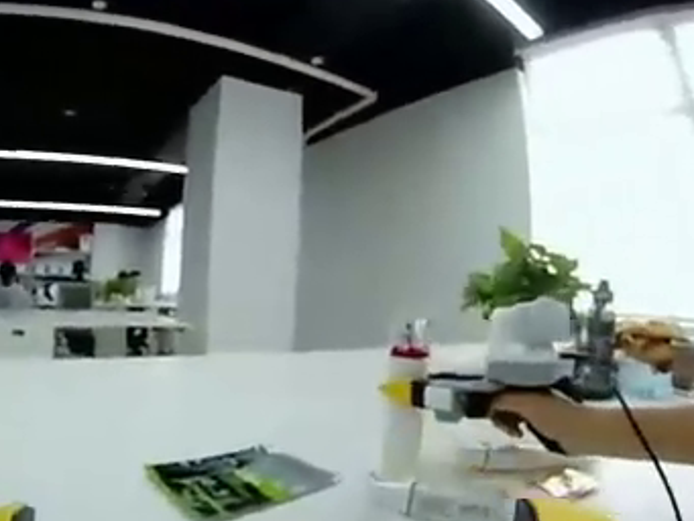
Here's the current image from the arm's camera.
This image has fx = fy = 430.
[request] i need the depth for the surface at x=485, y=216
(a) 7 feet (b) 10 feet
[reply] b
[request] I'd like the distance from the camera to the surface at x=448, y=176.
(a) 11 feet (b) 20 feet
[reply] a
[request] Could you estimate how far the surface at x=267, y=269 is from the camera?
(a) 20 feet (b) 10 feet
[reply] b
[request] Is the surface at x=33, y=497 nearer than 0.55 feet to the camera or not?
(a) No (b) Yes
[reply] a
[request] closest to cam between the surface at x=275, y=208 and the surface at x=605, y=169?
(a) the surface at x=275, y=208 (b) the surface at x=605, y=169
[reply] b
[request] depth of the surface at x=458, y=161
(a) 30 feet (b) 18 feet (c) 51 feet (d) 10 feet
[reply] d
